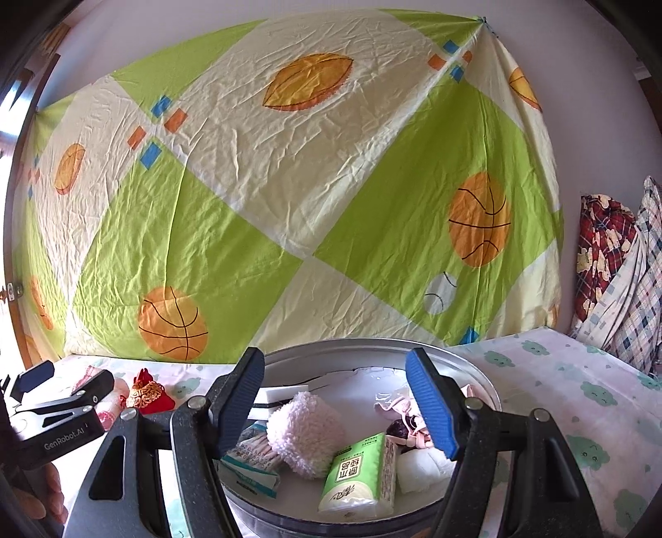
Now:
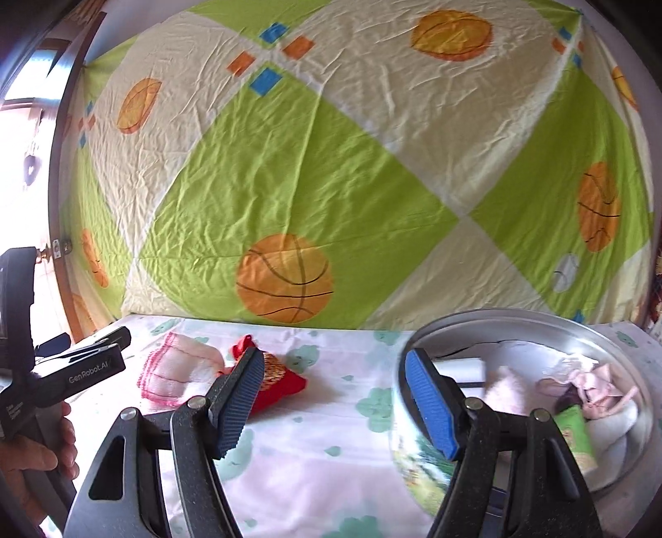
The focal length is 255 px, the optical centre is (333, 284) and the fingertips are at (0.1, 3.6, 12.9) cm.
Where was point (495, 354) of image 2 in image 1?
[345, 381]
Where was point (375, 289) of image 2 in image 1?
[241, 329]
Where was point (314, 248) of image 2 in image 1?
[185, 297]
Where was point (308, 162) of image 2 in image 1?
[176, 227]
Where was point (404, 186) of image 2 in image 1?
[248, 238]
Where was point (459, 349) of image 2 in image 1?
[310, 378]
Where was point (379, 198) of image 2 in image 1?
[228, 252]
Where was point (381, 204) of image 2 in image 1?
[230, 257]
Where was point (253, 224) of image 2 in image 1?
[144, 279]
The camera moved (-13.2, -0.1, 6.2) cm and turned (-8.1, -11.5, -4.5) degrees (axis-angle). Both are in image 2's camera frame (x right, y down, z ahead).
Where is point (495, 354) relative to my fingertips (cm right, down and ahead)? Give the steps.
Same point in image 1: (345, 381)
Lens distortion: too large to triangulate
Depth ≈ 27.0 cm
Right of the camera ≈ 20.6 cm
Down from the camera ≈ 8.9 cm
From the fingertips = (right, down, depth) - fingertips = (20.6, 8.9, 27.0) - (0.1, 3.6, 12.9) = (20.5, 5.3, 14.1) cm
Between the fingers? no
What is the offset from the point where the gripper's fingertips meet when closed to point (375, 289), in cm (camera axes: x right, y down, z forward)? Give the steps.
Same point in image 1: (241, 329)
Lens distortion: too large to triangulate
Depth ≈ 35.8 cm
Right of the camera = (x - centre x) × depth / focal length = (375 - 333) × 35.8 / 255 = 5.9 cm
Down from the camera = (y - centre y) × depth / focal length = (289 - 284) × 35.8 / 255 = 0.7 cm
From the fingertips = (right, down, depth) - fingertips = (5.9, 0.7, 35.8) - (0.1, 3.6, 12.9) = (5.8, -2.9, 22.9) cm
Between the fingers? no
